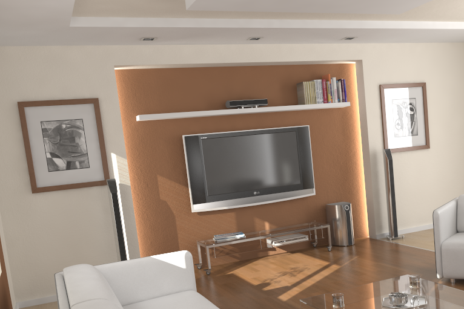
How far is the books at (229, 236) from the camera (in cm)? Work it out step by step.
Edge pixels: (213, 239), (245, 234)
Actual span ~ 36.8 cm
Span in pixels = sqrt((245 - 213)**2 + (239 - 234)**2) = 32 px
Focal length ~ 540 px
Depth = focal length * actual span / span in pixels = 540 * 36.8 / 32 = 621.0 cm
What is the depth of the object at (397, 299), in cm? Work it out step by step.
Edge pixels: (389, 298), (407, 298)
Actual span ~ 11.5 cm
Span in pixels = 407 - 389 = 18 px
Depth = focal length * actual span / span in pixels = 540 * 11.5 / 18 = 345.0 cm
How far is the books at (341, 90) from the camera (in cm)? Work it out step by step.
Edge pixels: (339, 79), (341, 102)
Actual span ~ 29.4 cm
Span in pixels = sqrt((341 - 339)**2 + (102 - 79)**2) = 23 px
Depth = focal length * actual span / span in pixels = 540 * 29.4 / 23 = 690.3 cm
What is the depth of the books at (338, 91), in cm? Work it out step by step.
Edge pixels: (338, 80), (340, 102)
Actual span ~ 27.8 cm
Span in pixels = sqrt((340 - 338)**2 + (102 - 80)**2) = 22 px
Depth = focal length * actual span / span in pixels = 540 * 27.8 / 22 = 682.4 cm
